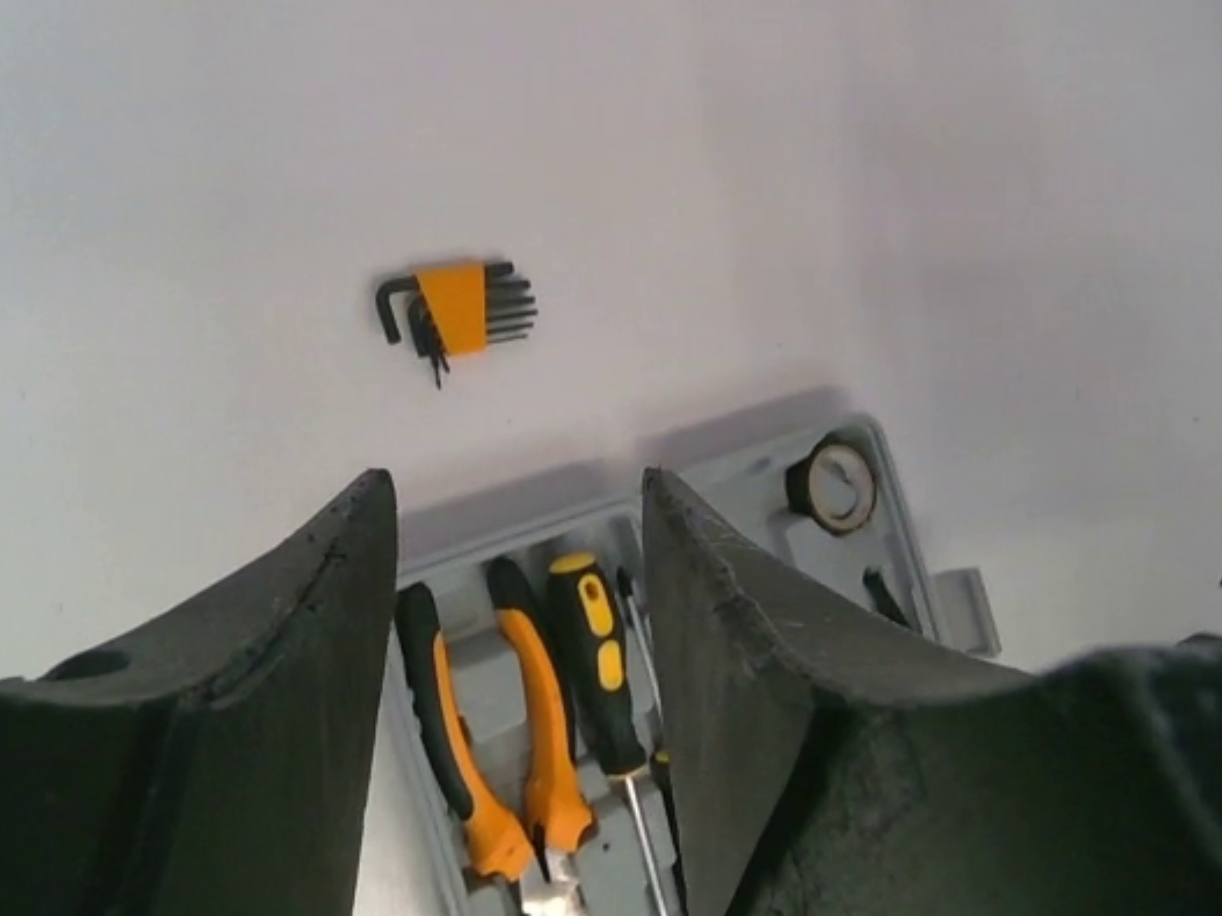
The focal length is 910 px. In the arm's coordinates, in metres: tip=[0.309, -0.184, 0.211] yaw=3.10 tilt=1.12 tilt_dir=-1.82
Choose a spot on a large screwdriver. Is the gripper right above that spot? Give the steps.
Large screwdriver: at (578, 590)
Going straight down, the gripper lands at: (309, 535)
Error right in the image ≈ 0.093 m
Error up in the image ≈ -0.020 m
Image right, in the arm's axes = (cos(yaw), sin(yaw)) = (cos(3.10), sin(3.10)) = (-0.999, 0.042)
Image up, in the arm's axes = (-sin(yaw), cos(yaw)) = (-0.042, -0.999)
Move = error right · image right + error up · image up = 0.093 · (-0.999, 0.042) + (-0.020) · (-0.042, -0.999) = (-0.092, 0.024) m
Target = tip + move = (0.309, -0.184) + (-0.092, 0.024) = (0.217, -0.160) m
Length of the move = √((-0.092)² + 0.024²) = 0.095 m
Lined up (within 0.02 m)? 0.095 ≥ 0.02, so no
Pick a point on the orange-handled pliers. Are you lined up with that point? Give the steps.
Orange-handled pliers: at (557, 815)
Going straight down, the gripper lands at: (309, 535)
Error right in the image ≈ 0.088 m
Error up in the image ≈ -0.099 m
Image right, in the arm's axes = (cos(yaw), sin(yaw)) = (cos(3.10), sin(3.10)) = (-0.999, 0.042)
Image up, in the arm's axes = (-sin(yaw), cos(yaw)) = (-0.042, -0.999)
Move = error right · image right + error up · image up = 0.088 · (-0.999, 0.042) + (-0.099) · (-0.042, -0.999) = (-0.084, 0.103) m
Target = tip + move = (0.309, -0.184) + (-0.084, 0.103) = (0.225, -0.081) m
Length of the move = √((-0.084)² + 0.103²) = 0.133 m
Lined up (within 0.02 m)? 0.133 ≥ 0.02, so no
